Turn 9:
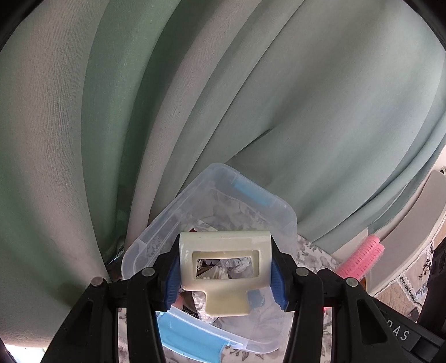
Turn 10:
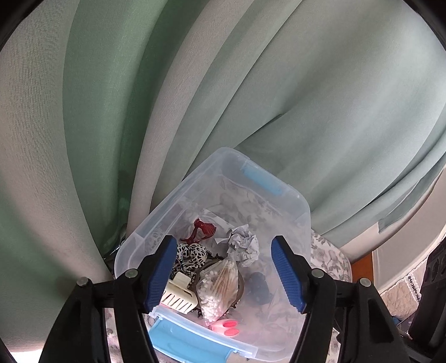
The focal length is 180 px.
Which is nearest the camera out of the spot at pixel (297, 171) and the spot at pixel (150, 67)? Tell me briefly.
Should be the spot at pixel (150, 67).
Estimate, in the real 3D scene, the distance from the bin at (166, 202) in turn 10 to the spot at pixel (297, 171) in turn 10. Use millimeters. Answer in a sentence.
It's about 346 mm.
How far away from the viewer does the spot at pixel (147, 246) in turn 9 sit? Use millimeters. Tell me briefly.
171 mm.
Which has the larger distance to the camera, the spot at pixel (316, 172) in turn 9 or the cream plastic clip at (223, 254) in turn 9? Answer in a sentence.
The spot at pixel (316, 172) in turn 9 sits farther back.
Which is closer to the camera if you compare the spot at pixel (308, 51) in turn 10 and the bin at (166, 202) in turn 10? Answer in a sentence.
The bin at (166, 202) in turn 10 sits closer.
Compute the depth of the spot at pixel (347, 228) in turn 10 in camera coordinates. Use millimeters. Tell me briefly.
461 mm from the camera.
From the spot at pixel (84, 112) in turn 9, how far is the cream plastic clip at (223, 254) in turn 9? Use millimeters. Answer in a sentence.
I'd say 214 mm.
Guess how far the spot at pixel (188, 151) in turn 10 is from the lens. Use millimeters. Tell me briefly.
About 336 mm from the camera.
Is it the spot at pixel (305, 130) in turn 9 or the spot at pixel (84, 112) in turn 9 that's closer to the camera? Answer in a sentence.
That's the spot at pixel (84, 112) in turn 9.
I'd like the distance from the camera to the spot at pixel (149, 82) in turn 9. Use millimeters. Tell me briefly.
Roughly 202 mm from the viewpoint.
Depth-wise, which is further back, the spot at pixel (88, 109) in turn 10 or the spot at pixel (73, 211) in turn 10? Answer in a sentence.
That's the spot at pixel (88, 109) in turn 10.
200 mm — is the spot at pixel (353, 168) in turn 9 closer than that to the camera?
no
